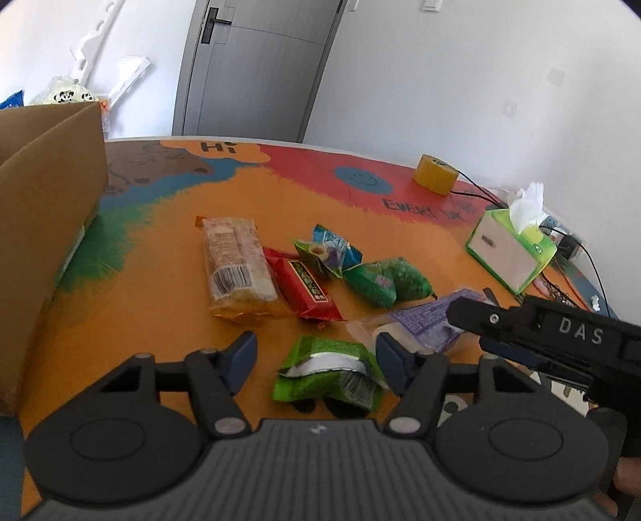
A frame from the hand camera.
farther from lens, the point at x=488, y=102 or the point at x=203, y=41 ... the point at x=203, y=41
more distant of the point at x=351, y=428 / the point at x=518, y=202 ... the point at x=518, y=202
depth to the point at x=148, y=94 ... 1272 millimetres
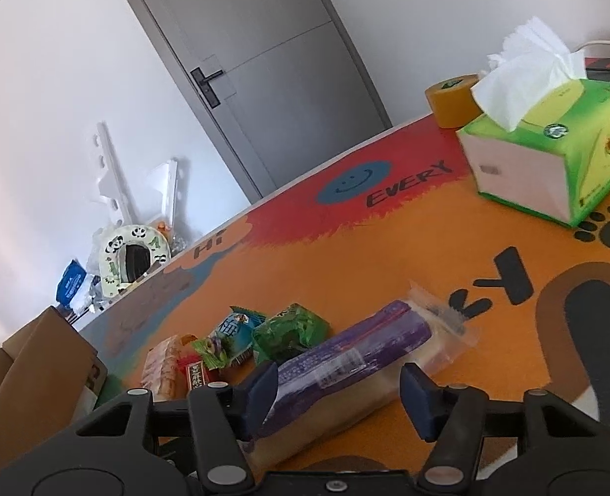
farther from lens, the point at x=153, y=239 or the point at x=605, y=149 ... the point at x=153, y=239
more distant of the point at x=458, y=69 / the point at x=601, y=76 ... the point at x=458, y=69
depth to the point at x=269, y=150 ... 1872 millimetres
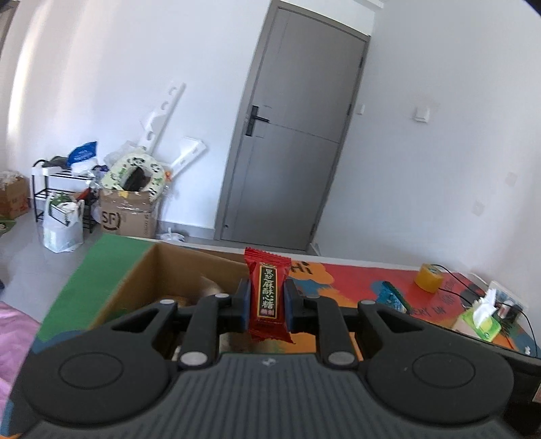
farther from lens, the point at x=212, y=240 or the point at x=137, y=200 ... the point at x=212, y=240
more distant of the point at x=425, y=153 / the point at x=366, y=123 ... the point at x=366, y=123
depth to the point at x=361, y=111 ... 1692 millimetres
